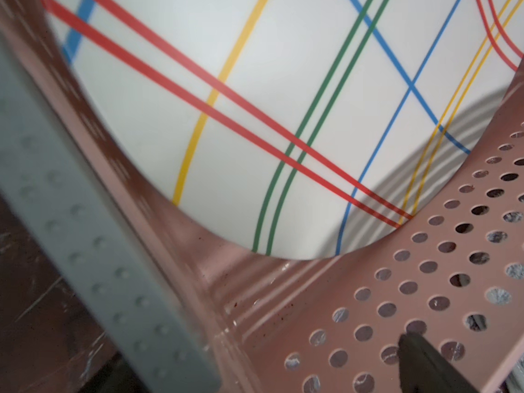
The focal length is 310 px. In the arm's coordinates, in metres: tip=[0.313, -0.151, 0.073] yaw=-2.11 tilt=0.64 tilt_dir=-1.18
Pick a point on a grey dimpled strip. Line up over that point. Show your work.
Grey dimpled strip: pixel (44, 191)
Going straight down, the gripper lands at: (227, 288)
Error right in the picture ≈ -0.053 m
Error up in the picture ≈ 0.046 m
Picture right, in the arm's axes = (cos(yaw), sin(yaw)) = (cos(-2.11), sin(-2.11)) = (-0.513, -0.858)
Picture up, in the arm's axes = (-sin(yaw), cos(yaw)) = (0.858, -0.513)
Move = error right × picture right + error up × picture up = -0.053 × (-0.513, -0.858) + 0.046 × (0.858, -0.513) = (0.067, 0.022) m
New position = tip + move = (0.313, -0.151) + (0.067, 0.022) = (0.380, -0.129) m
Distance to move = √(0.067² + 0.022²) = 0.071 m
Lined up before the move (within 0.02 m)? 0.071 ≥ 0.02, so no
